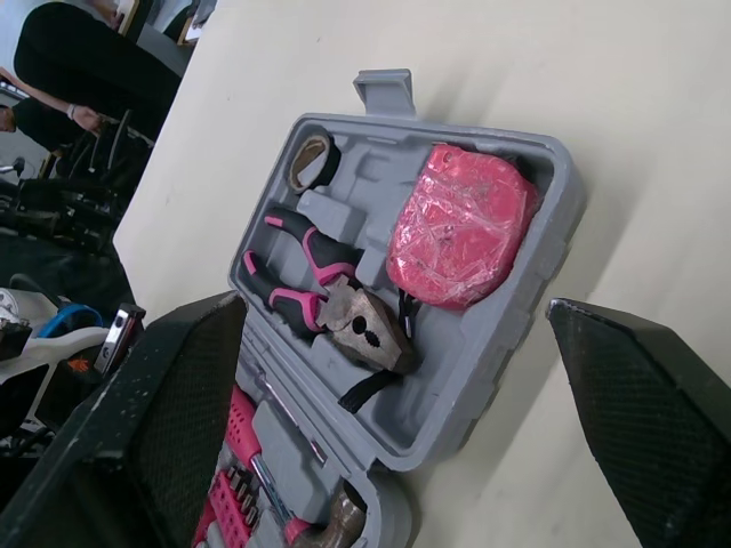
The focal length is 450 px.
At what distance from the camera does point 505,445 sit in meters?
0.141

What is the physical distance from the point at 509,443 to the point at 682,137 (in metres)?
0.103

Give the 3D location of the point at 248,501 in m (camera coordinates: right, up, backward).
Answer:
(-0.059, -0.111, -0.220)

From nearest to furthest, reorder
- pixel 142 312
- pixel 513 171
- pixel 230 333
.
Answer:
1. pixel 230 333
2. pixel 513 171
3. pixel 142 312

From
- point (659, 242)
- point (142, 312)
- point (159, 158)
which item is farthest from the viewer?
point (159, 158)

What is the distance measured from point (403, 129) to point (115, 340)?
0.201 meters

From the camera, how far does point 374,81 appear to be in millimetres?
197

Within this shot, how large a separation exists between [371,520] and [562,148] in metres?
0.137

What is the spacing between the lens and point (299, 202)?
0.258 m

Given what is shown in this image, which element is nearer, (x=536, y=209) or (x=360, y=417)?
(x=536, y=209)

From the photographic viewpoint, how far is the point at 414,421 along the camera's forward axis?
0.163 metres

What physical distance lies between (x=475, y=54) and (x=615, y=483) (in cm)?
18.3

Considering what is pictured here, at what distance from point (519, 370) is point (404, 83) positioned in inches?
4.80

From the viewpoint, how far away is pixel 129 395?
0.059 metres

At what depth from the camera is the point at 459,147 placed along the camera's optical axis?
0.176 meters

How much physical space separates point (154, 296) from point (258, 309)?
29.7cm

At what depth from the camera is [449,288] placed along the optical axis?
5.99 inches

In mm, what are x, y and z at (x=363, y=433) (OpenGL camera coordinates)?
(-2, -59, -170)

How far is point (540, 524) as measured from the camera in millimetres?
127

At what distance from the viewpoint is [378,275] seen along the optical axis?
0.194 meters

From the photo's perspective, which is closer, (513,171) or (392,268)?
(513,171)

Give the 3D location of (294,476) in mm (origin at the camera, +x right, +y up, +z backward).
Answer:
(-32, -88, -196)

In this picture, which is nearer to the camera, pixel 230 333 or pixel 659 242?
pixel 230 333
